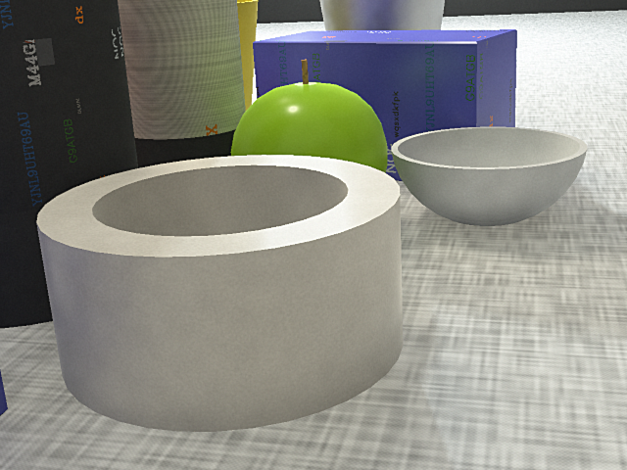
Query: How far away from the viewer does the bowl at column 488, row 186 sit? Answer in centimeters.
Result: 33.0 centimetres
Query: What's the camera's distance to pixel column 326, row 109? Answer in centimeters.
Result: 33.5 centimetres
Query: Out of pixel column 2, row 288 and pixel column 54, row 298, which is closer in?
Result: pixel column 54, row 298
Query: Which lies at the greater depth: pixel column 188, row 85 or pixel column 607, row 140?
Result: pixel column 607, row 140
